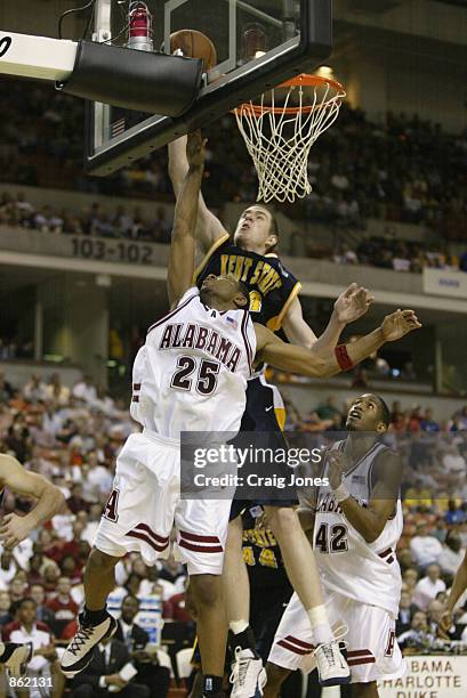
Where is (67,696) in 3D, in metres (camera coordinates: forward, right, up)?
(9.38, -1.29, -2.70)

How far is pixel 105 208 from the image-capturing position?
21.0 m

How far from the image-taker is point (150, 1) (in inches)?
251

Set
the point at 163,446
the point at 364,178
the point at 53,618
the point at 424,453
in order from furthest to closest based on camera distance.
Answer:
the point at 364,178 → the point at 424,453 → the point at 53,618 → the point at 163,446

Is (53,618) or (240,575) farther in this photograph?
(53,618)

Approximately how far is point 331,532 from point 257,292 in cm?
144

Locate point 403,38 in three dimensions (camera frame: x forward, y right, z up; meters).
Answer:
(21.98, 3.10, 5.66)

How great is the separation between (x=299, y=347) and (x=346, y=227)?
1635 centimetres

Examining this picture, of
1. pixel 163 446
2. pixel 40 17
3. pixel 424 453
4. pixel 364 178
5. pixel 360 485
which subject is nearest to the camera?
pixel 163 446

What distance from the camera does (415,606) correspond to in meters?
12.1

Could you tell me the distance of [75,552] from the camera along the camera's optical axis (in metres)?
12.7

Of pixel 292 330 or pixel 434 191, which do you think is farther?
pixel 434 191

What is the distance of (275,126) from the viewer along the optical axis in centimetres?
739

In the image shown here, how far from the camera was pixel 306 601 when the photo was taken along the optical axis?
5957 mm

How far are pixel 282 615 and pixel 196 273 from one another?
2188 millimetres

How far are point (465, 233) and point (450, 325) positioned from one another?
5.87 feet

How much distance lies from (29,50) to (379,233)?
1748cm

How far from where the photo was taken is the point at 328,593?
268 inches

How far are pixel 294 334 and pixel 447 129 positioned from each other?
18458 mm

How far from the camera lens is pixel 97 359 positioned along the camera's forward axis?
20781 millimetres

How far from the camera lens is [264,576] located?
7480mm

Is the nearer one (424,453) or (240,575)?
(240,575)

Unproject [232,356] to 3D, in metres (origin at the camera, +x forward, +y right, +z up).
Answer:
(5.87, -0.01, -0.04)
